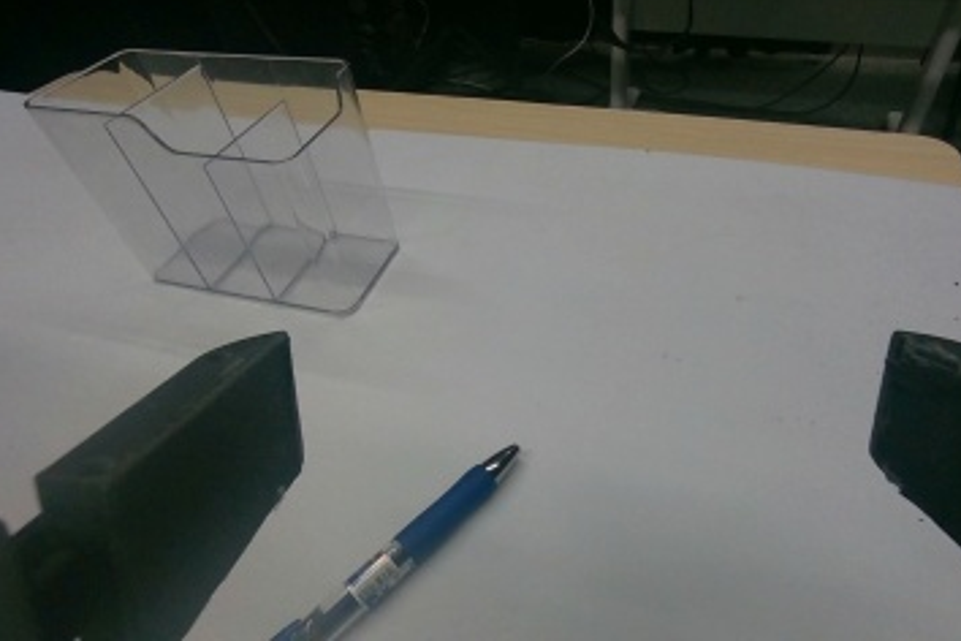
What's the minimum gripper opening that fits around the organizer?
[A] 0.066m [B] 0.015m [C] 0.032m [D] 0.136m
D
